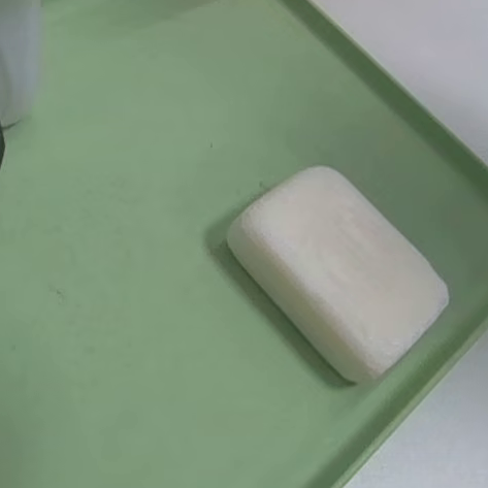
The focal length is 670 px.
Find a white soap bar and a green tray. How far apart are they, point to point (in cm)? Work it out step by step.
White soap bar: pixel (359, 290), depth ~ 27.1 cm
Green tray: pixel (143, 393), depth ~ 25.3 cm
Gap across the image ~ 9.4 cm
Depth gap = 27.1 - 25.3 = 1.8 cm
Distance = sqrt(gap across the image**2 + depth gap**2) = sqrt(9.4**2 + 1.8**2) = 9.6 cm
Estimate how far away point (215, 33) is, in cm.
38.1
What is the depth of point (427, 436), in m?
0.270
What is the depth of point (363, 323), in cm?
26.3
